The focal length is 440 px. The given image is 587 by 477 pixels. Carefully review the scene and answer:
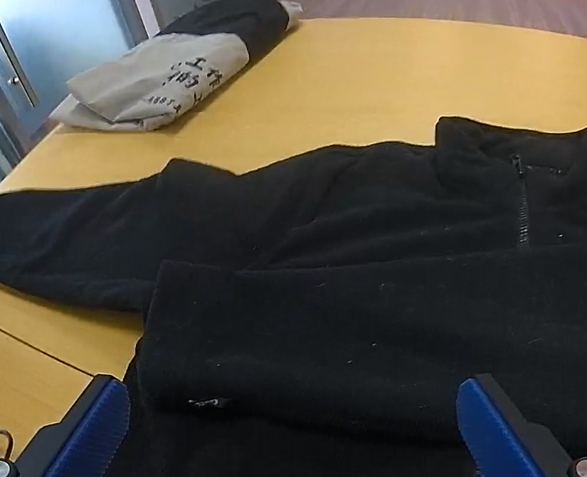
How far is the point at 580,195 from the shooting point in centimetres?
30.9

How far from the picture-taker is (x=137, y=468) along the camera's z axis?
0.230 meters

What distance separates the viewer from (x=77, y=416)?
0.282 feet

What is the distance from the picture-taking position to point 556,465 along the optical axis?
68 millimetres

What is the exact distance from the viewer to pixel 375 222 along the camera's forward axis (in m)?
0.333
